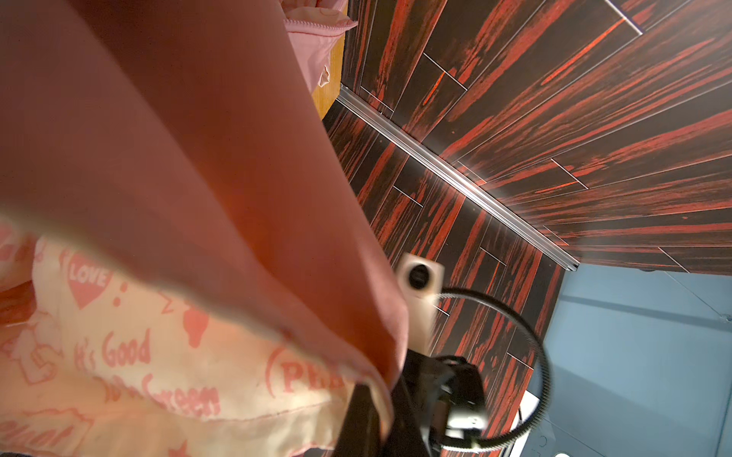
(1) How far from the camera would you say pixel (373, 129) is?
Solution: about 778 millimeters
(2) Which is at less depth: pixel (620, 246) or pixel (417, 389)?
Solution: pixel (417, 389)
(3) Estimate the distance that separates pixel (620, 246) and pixel (352, 69).
Solution: about 810 millimeters
(4) Is pixel (650, 72) out past 200 millimeters from the camera? (Y/N)
Solution: Y
(5) How far does the camera sit from pixel (627, 77)?
Solution: about 350 millimeters
(6) i need the depth for pixel (352, 69)
Solution: about 653 millimeters
